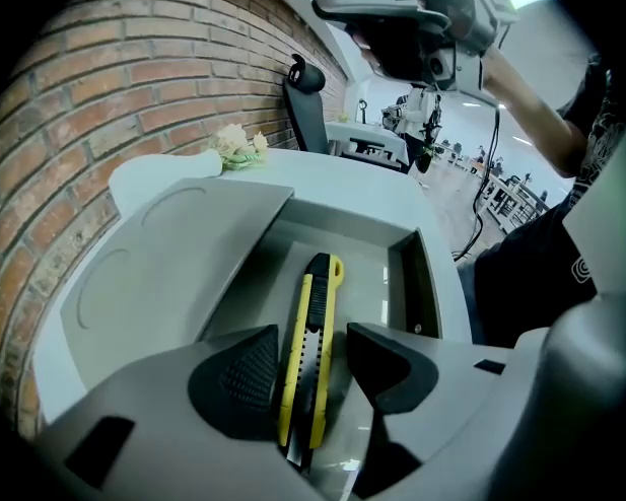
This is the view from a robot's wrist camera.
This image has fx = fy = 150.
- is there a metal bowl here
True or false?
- false
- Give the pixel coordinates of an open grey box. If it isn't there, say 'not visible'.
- (427, 286)
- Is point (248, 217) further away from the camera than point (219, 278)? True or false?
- true
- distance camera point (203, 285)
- 7.7 centimeters
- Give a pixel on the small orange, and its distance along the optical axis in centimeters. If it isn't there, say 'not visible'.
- not visible
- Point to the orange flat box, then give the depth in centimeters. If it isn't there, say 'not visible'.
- not visible
